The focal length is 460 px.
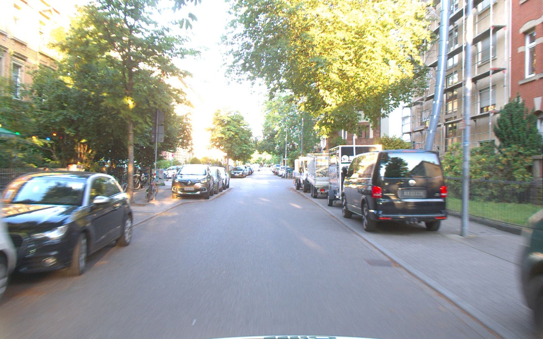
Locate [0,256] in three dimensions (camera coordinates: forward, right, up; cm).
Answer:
(523, -315, -98)

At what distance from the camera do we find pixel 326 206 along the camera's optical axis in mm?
18250

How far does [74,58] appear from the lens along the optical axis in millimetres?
19465

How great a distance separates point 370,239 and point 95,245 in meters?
5.71

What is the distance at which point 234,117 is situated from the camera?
6350cm

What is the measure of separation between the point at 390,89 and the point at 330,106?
382cm

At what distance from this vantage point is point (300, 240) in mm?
9719

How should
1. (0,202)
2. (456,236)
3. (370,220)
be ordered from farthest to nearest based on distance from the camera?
(370,220)
(456,236)
(0,202)

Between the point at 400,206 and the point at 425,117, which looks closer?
the point at 400,206

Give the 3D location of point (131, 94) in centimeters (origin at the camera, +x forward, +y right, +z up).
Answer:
(1729, -549, 261)

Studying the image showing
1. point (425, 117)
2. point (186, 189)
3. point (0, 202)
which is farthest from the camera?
point (425, 117)

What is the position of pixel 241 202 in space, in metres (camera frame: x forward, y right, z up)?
(19.95, -1.53, -1.47)

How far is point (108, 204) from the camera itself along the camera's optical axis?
7323mm

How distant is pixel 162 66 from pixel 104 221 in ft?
32.2

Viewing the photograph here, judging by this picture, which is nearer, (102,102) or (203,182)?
(102,102)

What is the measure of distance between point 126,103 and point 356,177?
358 inches

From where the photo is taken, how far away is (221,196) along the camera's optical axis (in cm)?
2443

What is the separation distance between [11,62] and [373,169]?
2426 centimetres

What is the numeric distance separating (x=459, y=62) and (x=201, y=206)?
63.9 ft

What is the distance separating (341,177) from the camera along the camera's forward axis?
1690cm

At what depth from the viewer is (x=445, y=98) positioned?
3053cm

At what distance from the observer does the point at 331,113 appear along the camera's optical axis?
24.7 m
